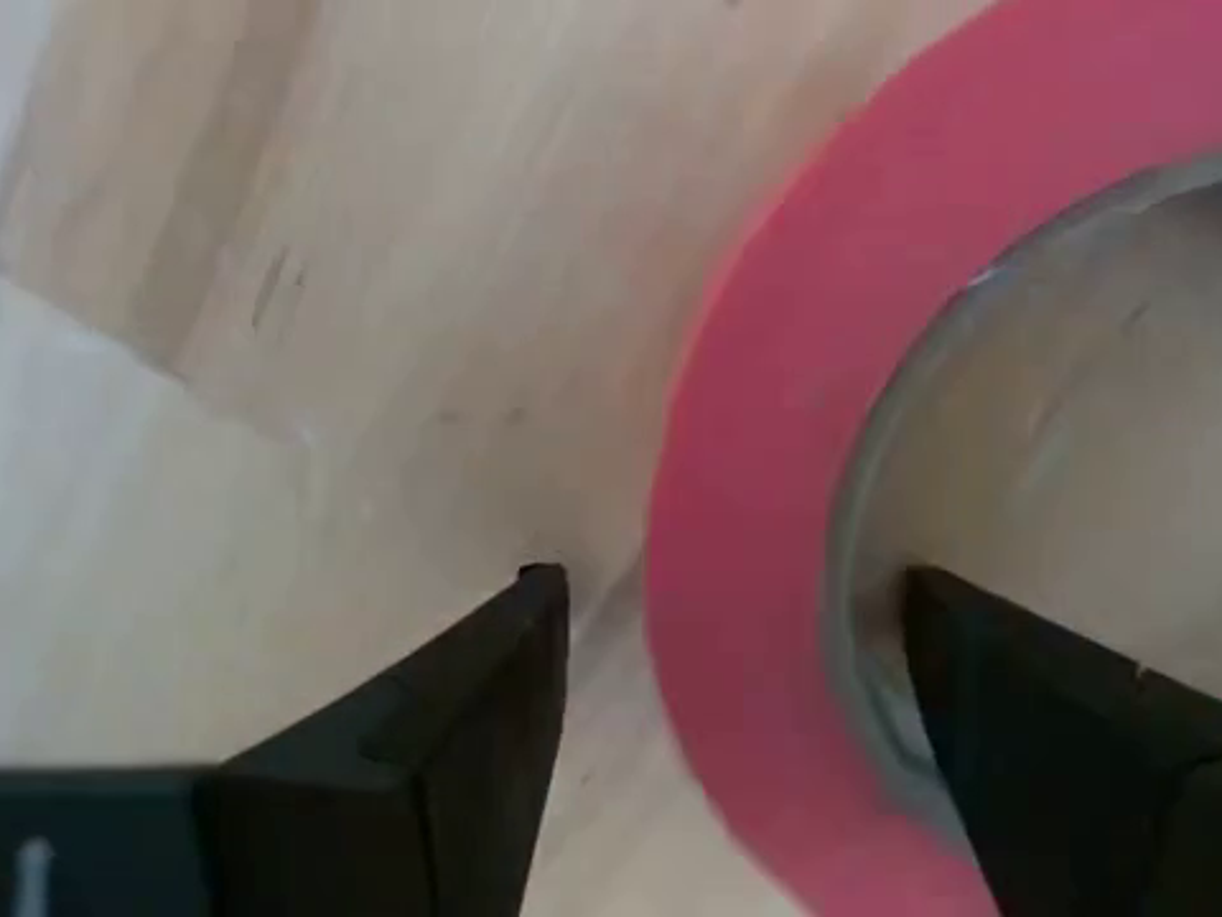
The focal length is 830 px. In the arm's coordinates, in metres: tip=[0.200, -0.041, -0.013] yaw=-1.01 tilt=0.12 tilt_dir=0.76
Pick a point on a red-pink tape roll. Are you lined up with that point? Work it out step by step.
Red-pink tape roll: at (1083, 90)
Where the gripper would land: (744, 611)
Error right in the image ≈ 0.029 m
Error up in the image ≈ 0.060 m
Image right, in the arm's axes = (cos(yaw), sin(yaw)) = (cos(-1.01), sin(-1.01)) = (0.532, -0.847)
Image up, in the arm's axes = (-sin(yaw), cos(yaw)) = (0.847, 0.532)
Move = error right · image right + error up · image up = 0.029 · (0.532, -0.847) + 0.060 · (0.847, 0.532) = (0.066, 0.007) m
Goal = tip + move = (0.200, -0.041) + (0.066, 0.007) = (0.266, -0.034) m
Distance to move = √(0.066² + 0.007²) = 0.066 m
Lined up (within 0.02 m)? 0.066 ≥ 0.02, so no
